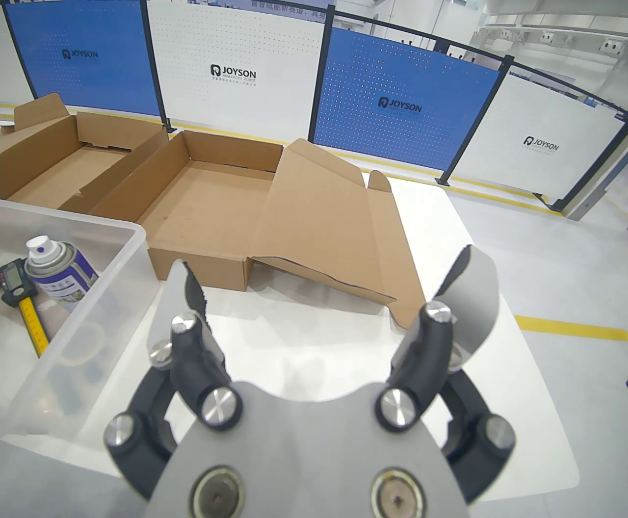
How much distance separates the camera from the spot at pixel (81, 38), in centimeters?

184.2 centimeters

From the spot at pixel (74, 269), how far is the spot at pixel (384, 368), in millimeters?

343 millimeters

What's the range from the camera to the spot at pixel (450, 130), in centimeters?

220.1 centimeters

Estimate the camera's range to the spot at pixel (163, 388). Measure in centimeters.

7.5 centimeters

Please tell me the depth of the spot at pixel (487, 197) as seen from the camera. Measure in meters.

2.428 meters

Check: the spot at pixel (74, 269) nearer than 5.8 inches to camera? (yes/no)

no

